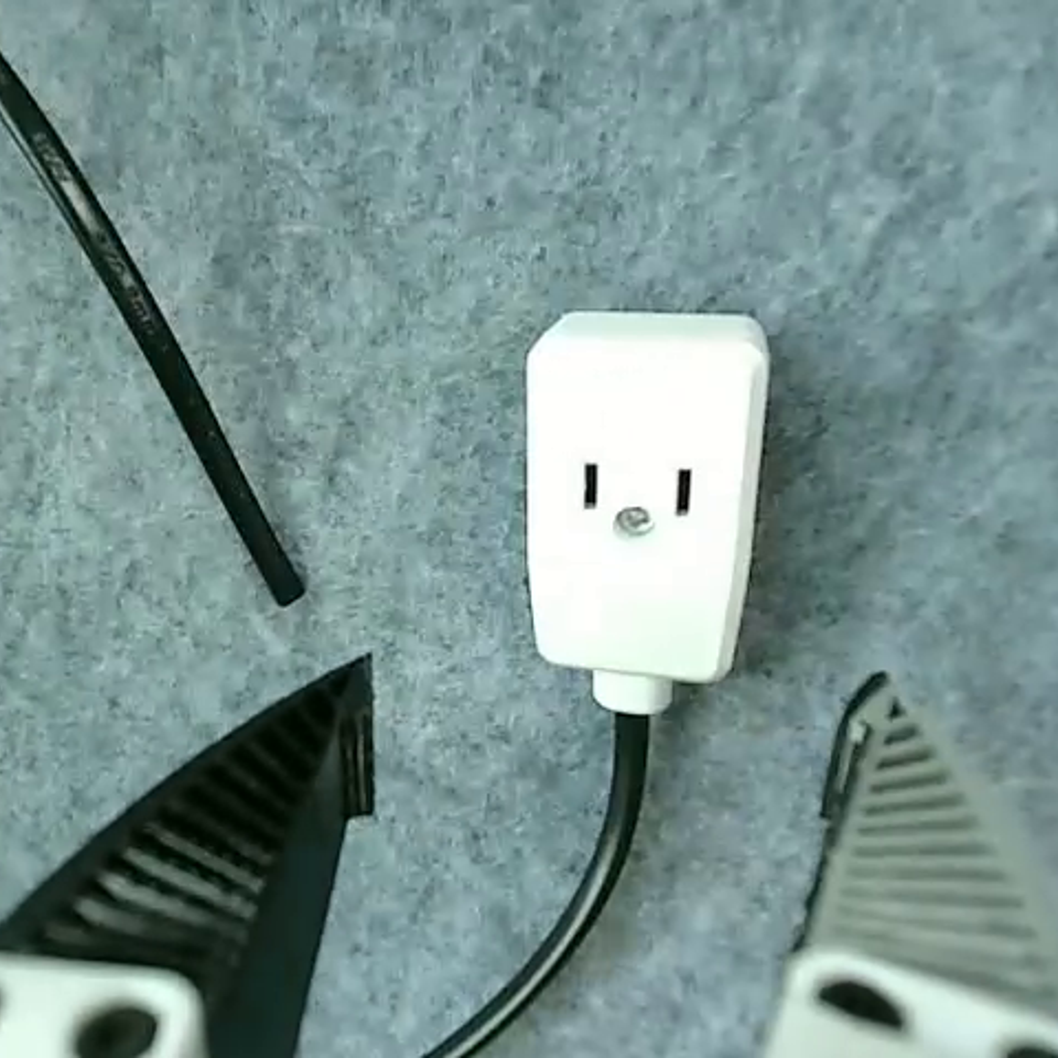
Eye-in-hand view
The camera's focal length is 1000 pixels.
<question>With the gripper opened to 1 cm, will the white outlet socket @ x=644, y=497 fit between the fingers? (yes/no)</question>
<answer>No</answer>
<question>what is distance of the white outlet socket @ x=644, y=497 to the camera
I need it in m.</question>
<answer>0.126 m</answer>
